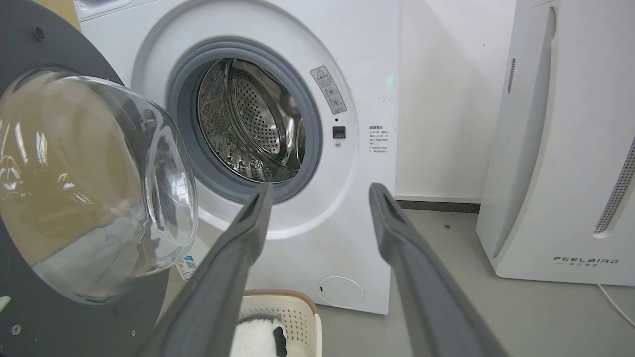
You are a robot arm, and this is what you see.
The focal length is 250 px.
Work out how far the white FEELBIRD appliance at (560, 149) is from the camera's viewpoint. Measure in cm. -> 46.4 cm
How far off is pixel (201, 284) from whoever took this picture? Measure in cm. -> 6.3 cm
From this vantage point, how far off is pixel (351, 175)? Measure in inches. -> 17.6 in
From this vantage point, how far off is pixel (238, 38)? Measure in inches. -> 15.9 in
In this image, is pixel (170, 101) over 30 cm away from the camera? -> yes
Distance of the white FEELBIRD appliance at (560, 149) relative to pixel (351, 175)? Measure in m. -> 0.424 m
